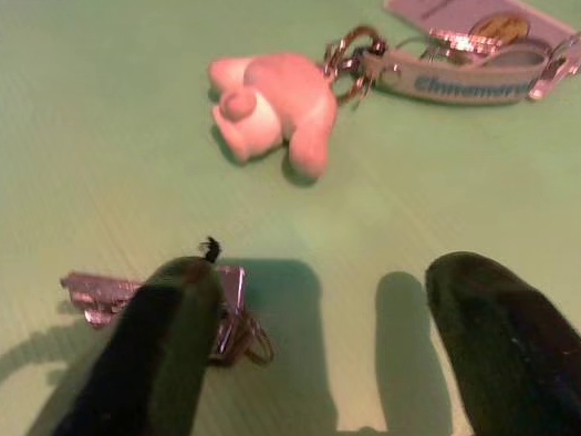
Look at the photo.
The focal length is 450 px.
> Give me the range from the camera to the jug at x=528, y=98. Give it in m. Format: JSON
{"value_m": null}
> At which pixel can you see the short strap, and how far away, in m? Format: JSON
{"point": [454, 74], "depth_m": 0.160}
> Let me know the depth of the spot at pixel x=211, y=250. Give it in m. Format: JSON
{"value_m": 0.130}
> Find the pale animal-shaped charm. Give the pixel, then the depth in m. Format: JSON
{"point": [271, 102], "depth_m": 0.134}
